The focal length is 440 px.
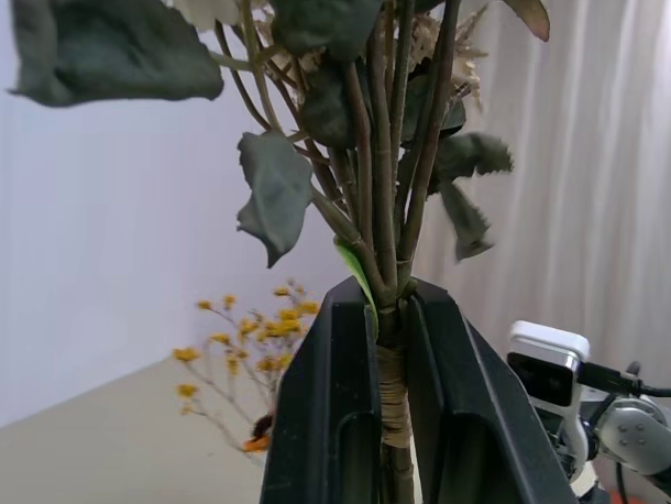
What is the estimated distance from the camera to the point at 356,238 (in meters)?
0.089

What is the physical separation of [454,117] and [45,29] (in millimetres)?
81

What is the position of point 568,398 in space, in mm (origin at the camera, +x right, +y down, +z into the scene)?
(149, 94, 273)

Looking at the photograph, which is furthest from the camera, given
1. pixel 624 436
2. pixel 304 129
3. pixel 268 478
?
pixel 624 436

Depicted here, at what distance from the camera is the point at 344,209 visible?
95 mm

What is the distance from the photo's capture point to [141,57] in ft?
0.260

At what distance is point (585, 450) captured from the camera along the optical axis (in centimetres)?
28.9

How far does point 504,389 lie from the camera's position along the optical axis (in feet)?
0.216

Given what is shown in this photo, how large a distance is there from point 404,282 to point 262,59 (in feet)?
0.186

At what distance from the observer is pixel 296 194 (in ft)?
0.262

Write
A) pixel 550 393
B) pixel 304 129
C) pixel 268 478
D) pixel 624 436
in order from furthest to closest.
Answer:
1. pixel 624 436
2. pixel 550 393
3. pixel 304 129
4. pixel 268 478

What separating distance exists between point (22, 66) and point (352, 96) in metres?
0.055

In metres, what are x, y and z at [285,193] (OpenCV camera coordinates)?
(-0.009, -0.011, 0.079)

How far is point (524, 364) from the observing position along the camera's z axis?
0.924 ft

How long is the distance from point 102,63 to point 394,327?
7.4 cm

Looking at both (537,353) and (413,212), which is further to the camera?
(537,353)

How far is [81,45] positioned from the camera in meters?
0.074

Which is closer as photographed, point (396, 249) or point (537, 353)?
point (396, 249)

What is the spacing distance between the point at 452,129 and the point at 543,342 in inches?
9.00

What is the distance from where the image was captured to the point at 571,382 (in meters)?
0.266

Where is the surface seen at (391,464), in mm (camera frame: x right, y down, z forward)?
(12, 46, 92)

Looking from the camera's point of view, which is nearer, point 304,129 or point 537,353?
point 304,129

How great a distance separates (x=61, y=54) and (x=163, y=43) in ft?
0.056
